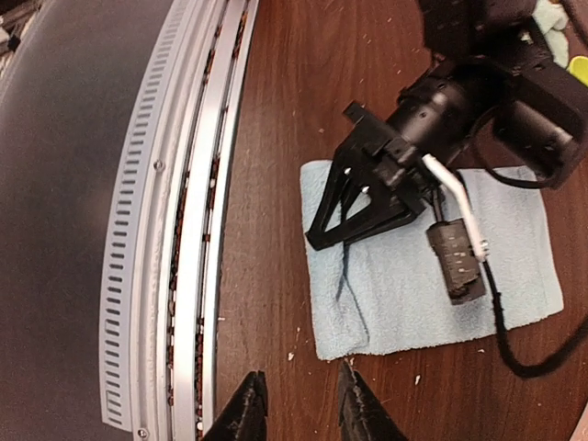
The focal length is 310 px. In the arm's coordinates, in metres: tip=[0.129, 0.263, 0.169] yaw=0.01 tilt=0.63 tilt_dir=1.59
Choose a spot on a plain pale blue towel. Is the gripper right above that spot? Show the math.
Plain pale blue towel: pixel (389, 307)
Going straight down, the gripper lands at: (305, 325)
Error right in the picture ~ 0.069 m
Error up in the picture ~ 0.013 m
Picture right, in the arm's axes = (cos(yaw), sin(yaw)) = (cos(0.01), sin(0.01)) = (1.000, 0.010)
Picture up, in the arm's axes = (-sin(yaw), cos(yaw)) = (-0.010, 1.000)
Move = error right * picture right + error up * picture up = 0.069 * (1.000, 0.010) + 0.013 * (-0.010, 1.000) = (0.069, 0.014) m
Target = tip + move = (0.129, 0.263) + (0.069, 0.014) = (0.198, 0.277) m
Length of the move = sqrt(0.069**2 + 0.014**2) = 0.070 m
Lined up (within 0.02 m)? 0.070 >= 0.02, so no
